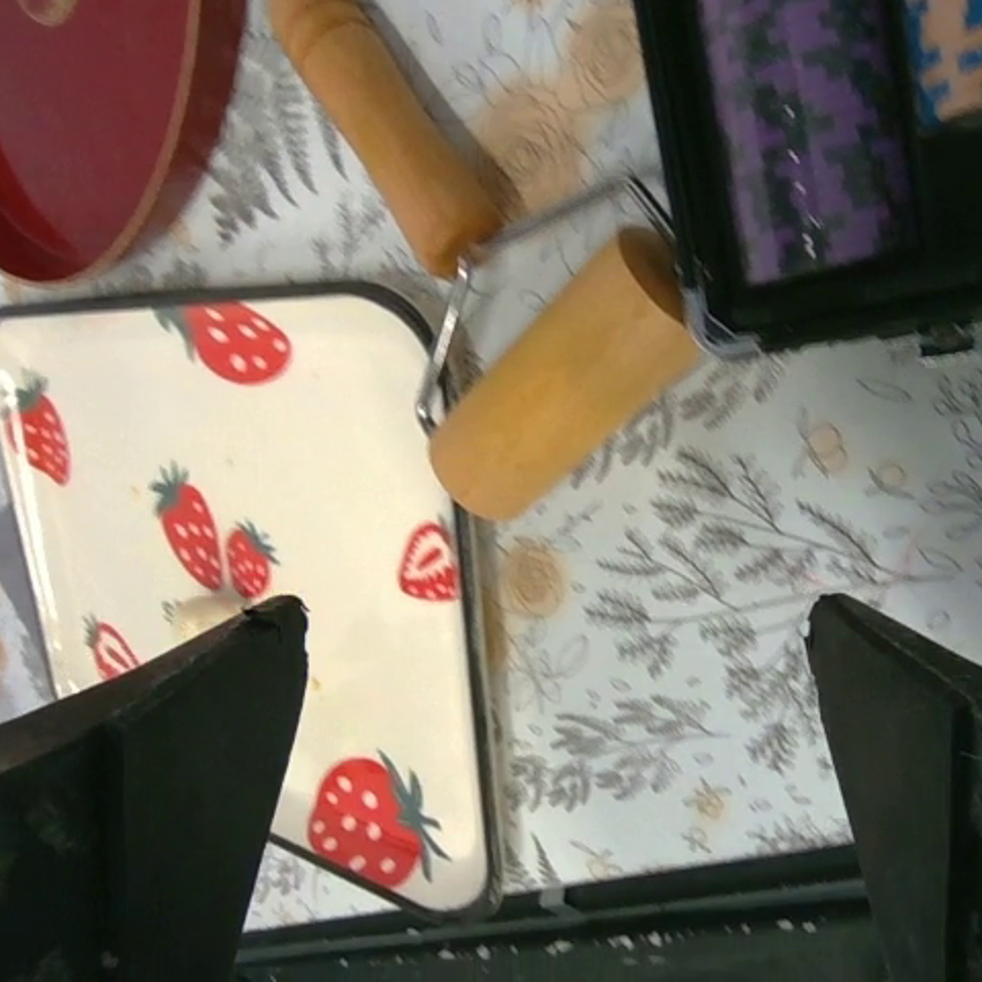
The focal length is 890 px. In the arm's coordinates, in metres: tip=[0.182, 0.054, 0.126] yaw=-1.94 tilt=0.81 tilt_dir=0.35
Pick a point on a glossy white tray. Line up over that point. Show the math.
Glossy white tray: at (213, 449)
Going straight down, the gripper lands at: (817, 457)
Error right in the image ≈ -0.279 m
Error up in the image ≈ -0.033 m
Image right, in the arm's axes = (cos(yaw), sin(yaw)) = (cos(-1.94), sin(-1.94)) = (-0.361, -0.933)
Image up, in the arm's axes = (-sin(yaw), cos(yaw)) = (0.933, -0.361)
Move = error right * image right + error up * image up = -0.279 * (-0.361, -0.933) + (-0.033) * (0.933, -0.361) = (0.070, 0.272) m
New position = tip + move = (0.182, 0.054) + (0.070, 0.272) = (0.252, 0.326) m
Distance to move = sqrt(0.070^2 + 0.272^2) = 0.281 m
Lined up before the move (within 0.02 m)? 0.281 >= 0.02, so no
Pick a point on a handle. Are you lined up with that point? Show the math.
Handle: at (442, 205)
Going straight down, the gripper lands at: (817, 457)
Error right in the image ≈ -0.109 m
Error up in the image ≈ 0.068 m
Image right, in the arm's axes = (cos(yaw), sin(yaw)) = (cos(-1.94), sin(-1.94)) = (-0.361, -0.933)
Image up, in the arm's axes = (-sin(yaw), cos(yaw)) = (0.933, -0.361)
Move = error right * image right + error up * image up = -0.109 * (-0.361, -0.933) + 0.068 * (0.933, -0.361) = (0.103, 0.077) m
New position = tip + move = (0.182, 0.054) + (0.103, 0.077) = (0.285, 0.131) m
Distance to move = sqrt(0.103^2 + 0.077^2) = 0.129 m
Lined up (within 0.02 m)? 0.129 >= 0.02, so no
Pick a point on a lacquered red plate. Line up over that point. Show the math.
Lacquered red plate: at (58, 97)
Going straight down, the gripper lands at: (817, 457)
Error right in the image ≈ -0.370 m
Error up in the image ≈ 0.124 m
Image right, in the arm's axes = (cos(yaw), sin(yaw)) = (cos(-1.94), sin(-1.94)) = (-0.361, -0.933)
Image up, in the arm's axes = (-sin(yaw), cos(yaw)) = (0.933, -0.361)
Move = error right * image right + error up * image up = -0.370 * (-0.361, -0.933) + 0.124 * (0.933, -0.361) = (0.249, 0.300) m
New position = tip + move = (0.182, 0.054) + (0.249, 0.300) = (0.431, 0.354) m
Distance to move = sqrt(0.249^2 + 0.300^2) = 0.390 m
Lined up before the move (within 0.02 m)? 0.390 >= 0.02, so no
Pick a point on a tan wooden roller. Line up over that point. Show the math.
Tan wooden roller: at (606, 348)
Going straight down, the gripper lands at: (817, 457)
Error right in the image ≈ -0.044 m
Error up in the image ≈ 0.031 m
Image right, in the arm's axes = (cos(yaw), sin(yaw)) = (cos(-1.94), sin(-1.94)) = (-0.361, -0.933)
Image up, in the arm's axes = (-sin(yaw), cos(yaw)) = (0.933, -0.361)
Move = error right * image right + error up * image up = -0.044 * (-0.361, -0.933) + 0.031 * (0.933, -0.361) = (0.045, 0.030) m
New position = tip + move = (0.182, 0.054) + (0.045, 0.030) = (0.227, 0.084) m
Distance to move = sqrt(0.045^2 + 0.030^2) = 0.054 m
Lined up before the move (within 0.02 m)? 0.054 >= 0.02, so no
